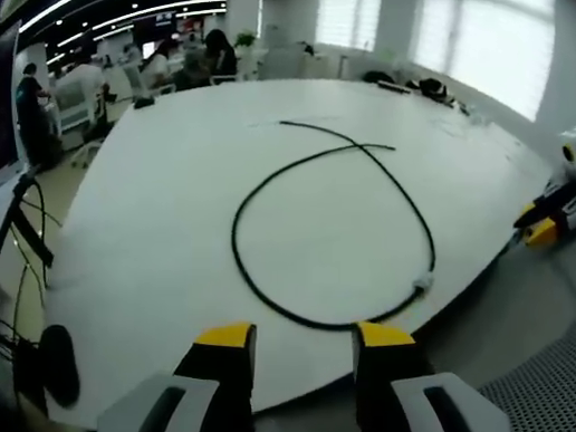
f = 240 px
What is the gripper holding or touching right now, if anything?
Nothing that can be seen
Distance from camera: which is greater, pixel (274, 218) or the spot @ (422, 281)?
Pixel (274, 218).
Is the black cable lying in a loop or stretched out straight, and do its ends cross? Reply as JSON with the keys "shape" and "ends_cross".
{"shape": "loop", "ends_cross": true}
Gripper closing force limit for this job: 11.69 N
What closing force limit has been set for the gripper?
11.69 N
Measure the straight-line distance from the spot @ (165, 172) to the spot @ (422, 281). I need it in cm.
46.5 cm.
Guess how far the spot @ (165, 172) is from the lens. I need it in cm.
40.9 cm.
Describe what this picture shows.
A wide-angle view from above a two-fingered gripper shows a black cable on a white tabletop, with people and chairs in an office behind it.
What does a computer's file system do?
It organises how files are stored, named and found on a drive.
